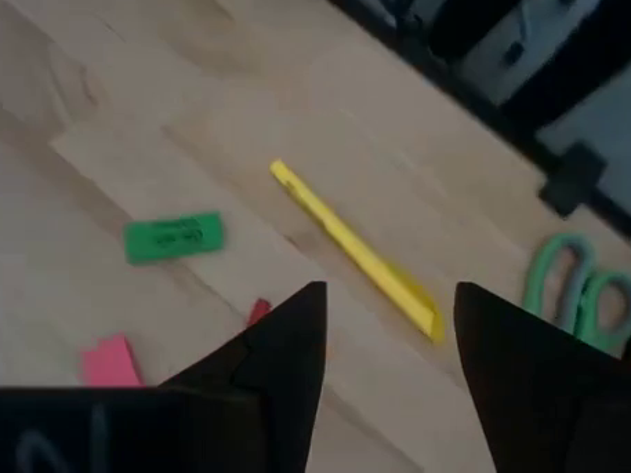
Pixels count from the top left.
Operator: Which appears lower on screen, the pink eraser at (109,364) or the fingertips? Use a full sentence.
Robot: The pink eraser at (109,364) is lower in the photo.
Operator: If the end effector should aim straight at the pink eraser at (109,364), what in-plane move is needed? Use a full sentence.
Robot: In the wrist camera view, aligning the jaws with the pink eraser at (109,364) takes a move of 5.0 inches left and 3.0 inches down.
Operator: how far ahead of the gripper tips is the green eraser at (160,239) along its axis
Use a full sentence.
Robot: The forward distance from the fingertips along the gripper's axis to the green eraser at (160,239) is 4.7 inches.
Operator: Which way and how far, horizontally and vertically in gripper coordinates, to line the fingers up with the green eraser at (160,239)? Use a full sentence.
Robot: The in-plane displacement from the gripper axis to the green eraser at (160,239) amounts to 4.5 inches left and 1.1 inches down.
